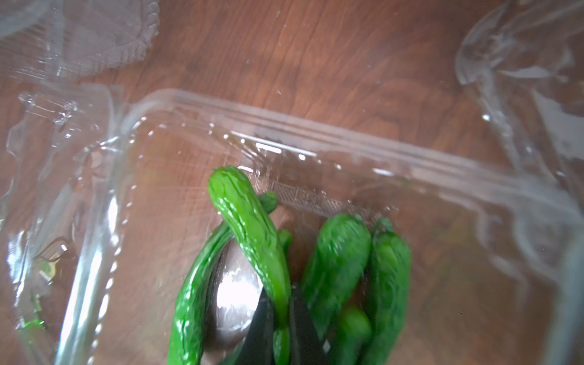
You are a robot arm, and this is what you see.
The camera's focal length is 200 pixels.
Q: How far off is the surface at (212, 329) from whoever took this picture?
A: 11 cm
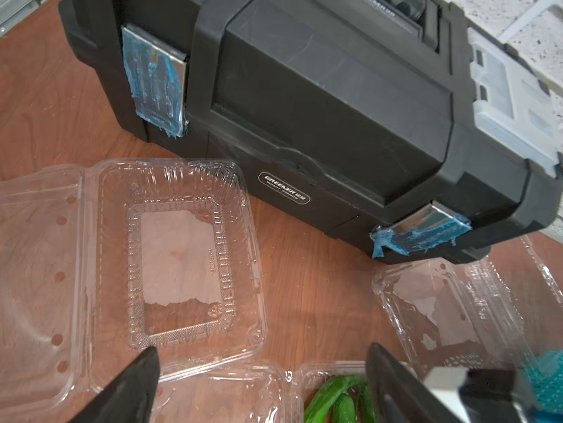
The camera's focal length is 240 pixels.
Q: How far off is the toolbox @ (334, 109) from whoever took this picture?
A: 16 cm
